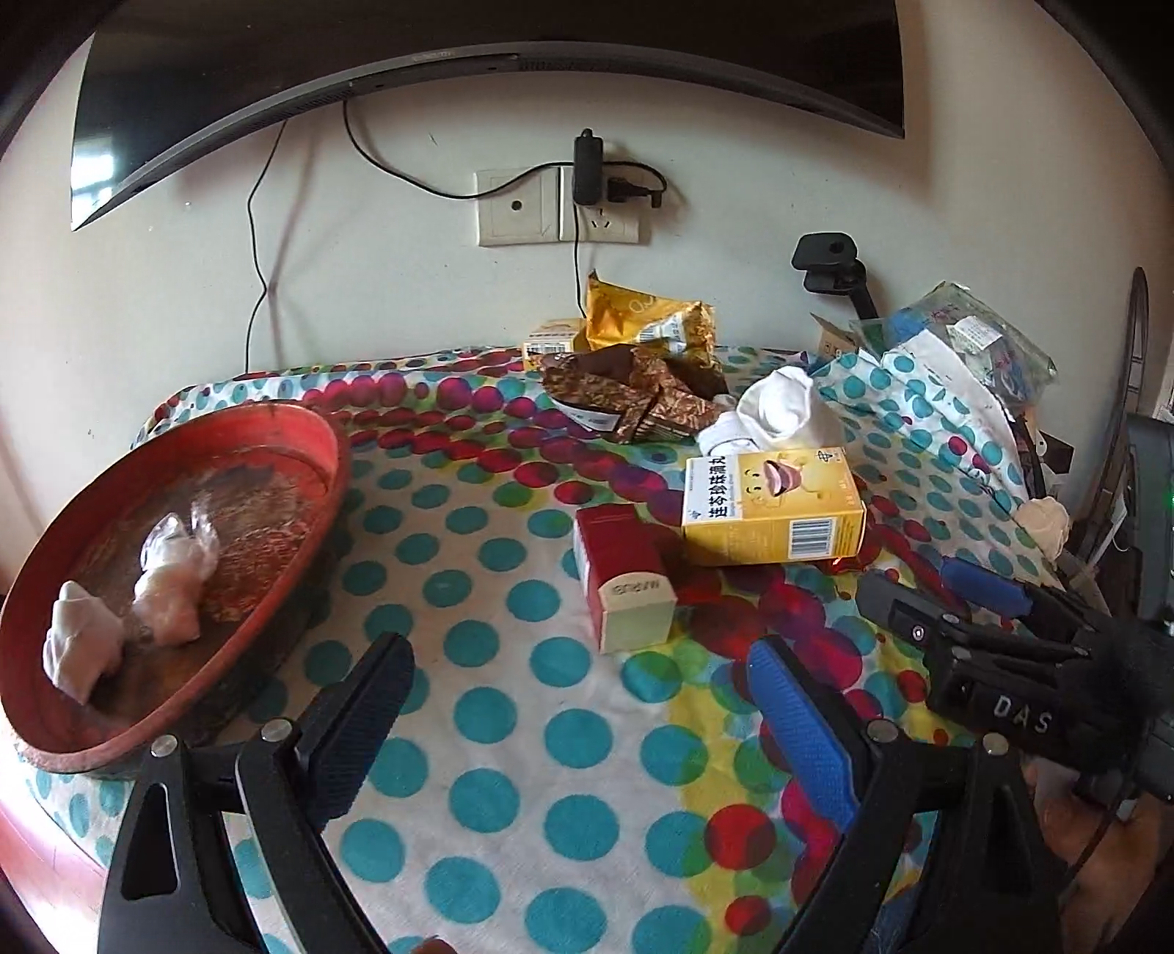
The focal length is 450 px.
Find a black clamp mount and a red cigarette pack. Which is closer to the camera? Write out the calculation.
Black clamp mount: pixel (830, 265), depth: about 37.4 cm
Red cigarette pack: pixel (623, 579), depth: about 17.0 cm
Depths: 17.0 < 37.4
Closer: red cigarette pack
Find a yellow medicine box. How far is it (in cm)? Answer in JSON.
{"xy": [770, 505], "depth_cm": 19.0}
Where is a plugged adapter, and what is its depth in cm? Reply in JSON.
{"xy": [587, 183], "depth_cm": 33.3}
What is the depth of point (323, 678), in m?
0.159
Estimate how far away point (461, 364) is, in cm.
43.2
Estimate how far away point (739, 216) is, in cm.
40.7
